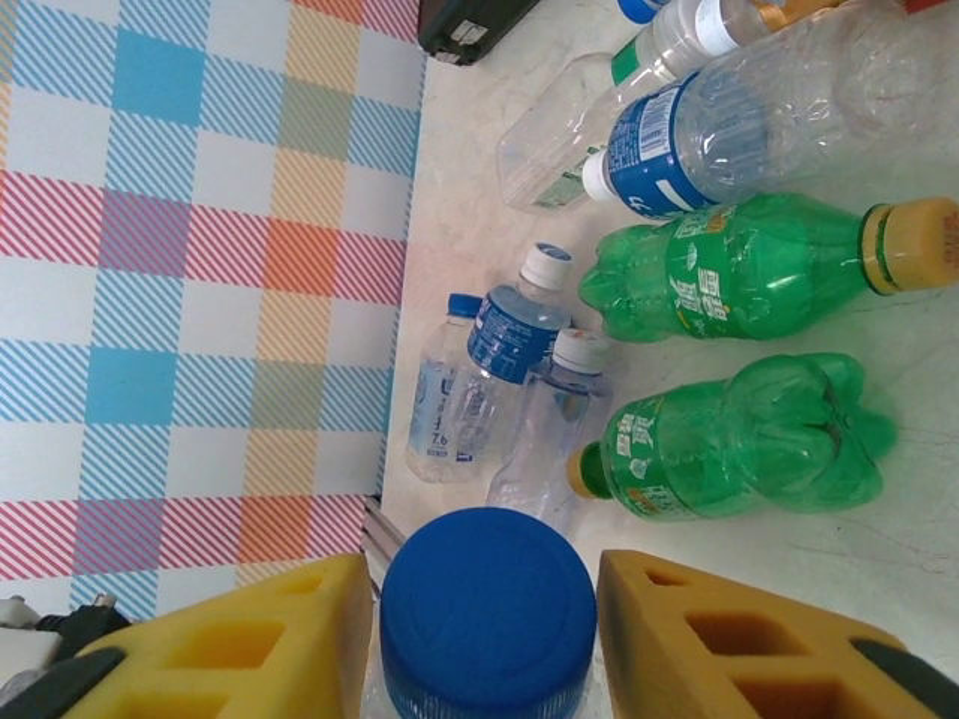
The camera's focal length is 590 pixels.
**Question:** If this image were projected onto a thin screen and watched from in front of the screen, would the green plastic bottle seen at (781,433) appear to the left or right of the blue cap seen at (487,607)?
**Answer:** right

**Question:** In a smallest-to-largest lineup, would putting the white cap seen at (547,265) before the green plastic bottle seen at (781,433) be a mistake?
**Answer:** no

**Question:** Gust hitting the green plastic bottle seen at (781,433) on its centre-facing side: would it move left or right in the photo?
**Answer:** right

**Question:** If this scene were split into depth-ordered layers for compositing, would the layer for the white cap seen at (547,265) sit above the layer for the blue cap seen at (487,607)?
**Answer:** no

